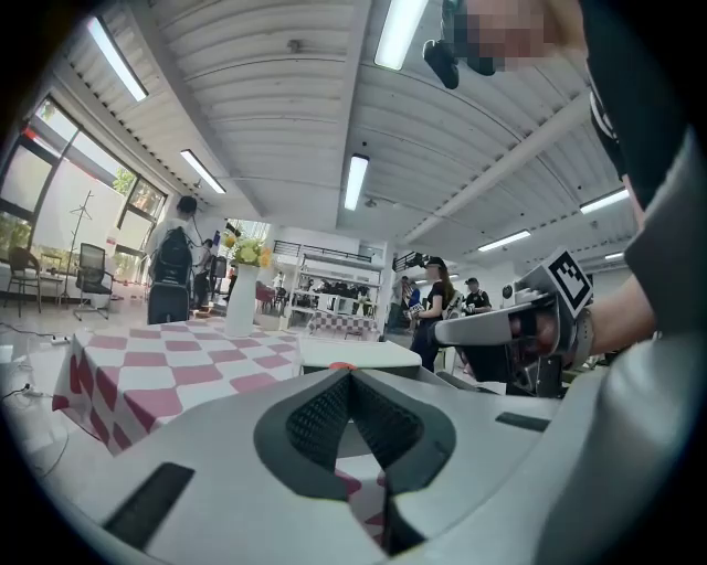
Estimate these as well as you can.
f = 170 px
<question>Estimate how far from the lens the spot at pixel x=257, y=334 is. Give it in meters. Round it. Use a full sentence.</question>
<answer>Along the camera's viewing axis, the spot at pixel x=257, y=334 is 0.5m out.</answer>
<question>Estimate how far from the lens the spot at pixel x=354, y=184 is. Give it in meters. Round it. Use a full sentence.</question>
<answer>Along the camera's viewing axis, the spot at pixel x=354, y=184 is 2.1m out.</answer>
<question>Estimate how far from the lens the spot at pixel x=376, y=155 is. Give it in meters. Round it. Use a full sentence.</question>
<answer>Along the camera's viewing axis, the spot at pixel x=376, y=155 is 2.0m out.</answer>
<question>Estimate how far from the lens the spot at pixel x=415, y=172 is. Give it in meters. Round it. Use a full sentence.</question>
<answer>Along the camera's viewing axis, the spot at pixel x=415, y=172 is 2.1m out.</answer>
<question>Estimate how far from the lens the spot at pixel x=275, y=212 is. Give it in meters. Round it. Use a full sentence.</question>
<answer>Along the camera's viewing axis, the spot at pixel x=275, y=212 is 3.9m out.</answer>
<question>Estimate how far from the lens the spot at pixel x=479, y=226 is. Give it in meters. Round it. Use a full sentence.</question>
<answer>Along the camera's viewing axis, the spot at pixel x=479, y=226 is 3.1m out.</answer>
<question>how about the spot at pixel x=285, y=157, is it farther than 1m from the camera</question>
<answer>yes</answer>
